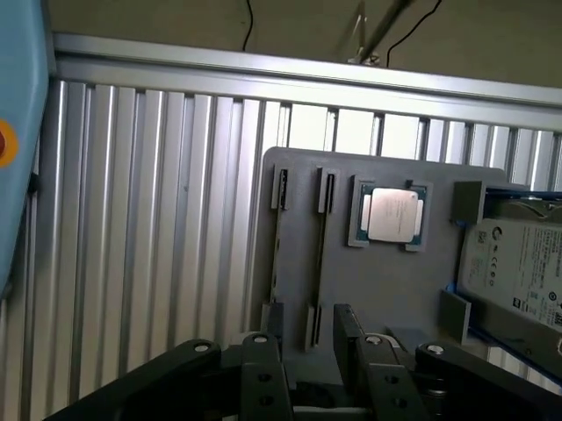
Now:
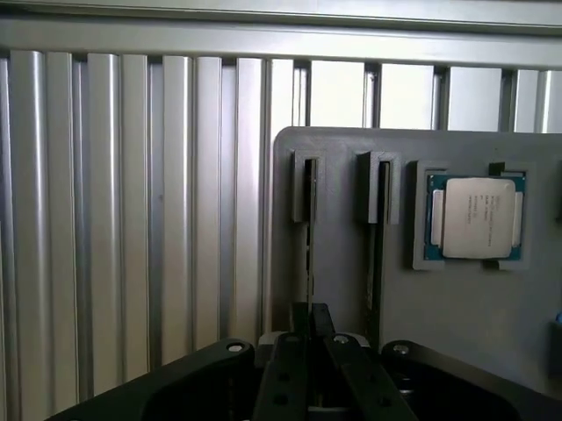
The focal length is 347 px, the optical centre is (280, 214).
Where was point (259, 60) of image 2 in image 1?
[258, 101]
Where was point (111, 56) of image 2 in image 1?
[160, 92]
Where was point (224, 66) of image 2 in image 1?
[234, 103]
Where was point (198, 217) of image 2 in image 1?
[210, 202]
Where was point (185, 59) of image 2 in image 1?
[209, 97]
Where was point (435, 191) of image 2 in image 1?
[365, 195]
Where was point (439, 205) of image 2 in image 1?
[367, 205]
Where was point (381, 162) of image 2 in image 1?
[328, 174]
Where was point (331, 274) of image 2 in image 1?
[295, 246]
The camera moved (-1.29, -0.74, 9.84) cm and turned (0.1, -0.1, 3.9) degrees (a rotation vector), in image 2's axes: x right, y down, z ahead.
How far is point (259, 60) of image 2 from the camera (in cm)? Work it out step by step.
Match in image 1: (258, 101)
Lens distortion: small
With the camera's turn undone = (258, 101) rotated by (-0.1, 0.1, -3.9) degrees = (251, 103)
Disparity in y = 103 - 60 = 43 px
Pixels from centre = 103 - 214 = -111 px
Depth = (focal length * move down - pixels from centre * move ahead) / disparity = (347 * (-0.74) - (-111) * 9.84) / 43 = (-256.78 - (-1092.24)) / 43 = 835.46 / 43 = 19.4 cm
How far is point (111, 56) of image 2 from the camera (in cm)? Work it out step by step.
Match in image 1: (160, 92)
Lens distortion: small
With the camera's turn undone = (160, 92) rotated by (-0.1, 0.1, -3.9) degrees = (153, 101)
Disparity in y = 101 - 56 = 45 px
Pixels from centre = 101 - 214 = -113 px
Depth = (focal length * move down - pixels from centre * move ahead) / disparity = (347 * (-0.74) - (-113) * 9.84) / 45 = (-256.78 - (-1111.92)) / 45 = 855.14 / 45 = 19.0 cm
